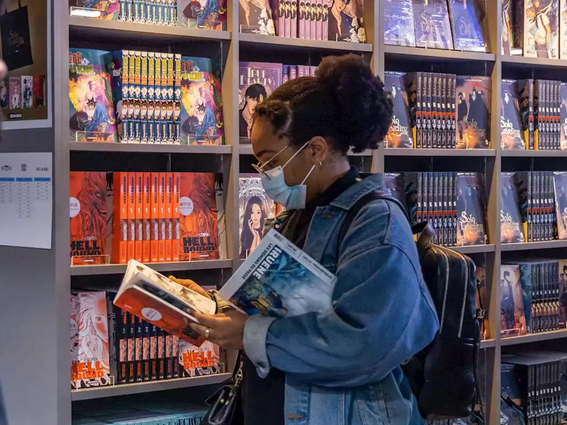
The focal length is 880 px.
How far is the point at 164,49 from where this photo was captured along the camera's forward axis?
3159 millimetres

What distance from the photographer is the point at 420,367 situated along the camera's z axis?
7.53ft

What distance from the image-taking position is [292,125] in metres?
2.13

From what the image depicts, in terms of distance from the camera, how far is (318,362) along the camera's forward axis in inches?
76.5

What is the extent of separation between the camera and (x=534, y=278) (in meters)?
3.81

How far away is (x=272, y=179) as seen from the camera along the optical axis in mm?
2157

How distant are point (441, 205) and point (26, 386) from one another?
5.73 feet

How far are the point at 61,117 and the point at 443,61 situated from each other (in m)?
1.77

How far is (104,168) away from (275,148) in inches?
46.4

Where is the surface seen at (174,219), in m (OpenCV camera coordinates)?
(-0.36, 0.02, 2.93)

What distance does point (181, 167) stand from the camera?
10.6 feet

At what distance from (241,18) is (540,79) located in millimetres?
1643

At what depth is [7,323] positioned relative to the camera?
274 centimetres

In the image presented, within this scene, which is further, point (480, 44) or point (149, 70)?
point (480, 44)

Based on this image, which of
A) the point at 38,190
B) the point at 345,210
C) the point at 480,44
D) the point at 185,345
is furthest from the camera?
the point at 480,44

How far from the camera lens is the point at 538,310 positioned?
12.5ft

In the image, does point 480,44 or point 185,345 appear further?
point 480,44

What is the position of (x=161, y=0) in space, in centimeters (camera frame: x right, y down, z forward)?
(-40, -70, 289)

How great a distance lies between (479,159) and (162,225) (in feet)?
4.91

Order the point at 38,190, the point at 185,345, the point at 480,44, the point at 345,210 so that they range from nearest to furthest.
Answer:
the point at 345,210, the point at 38,190, the point at 185,345, the point at 480,44

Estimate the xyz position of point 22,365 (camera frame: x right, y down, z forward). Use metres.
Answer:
(-0.81, 0.48, 2.75)

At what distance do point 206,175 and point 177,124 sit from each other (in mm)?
207

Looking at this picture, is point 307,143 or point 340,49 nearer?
point 307,143
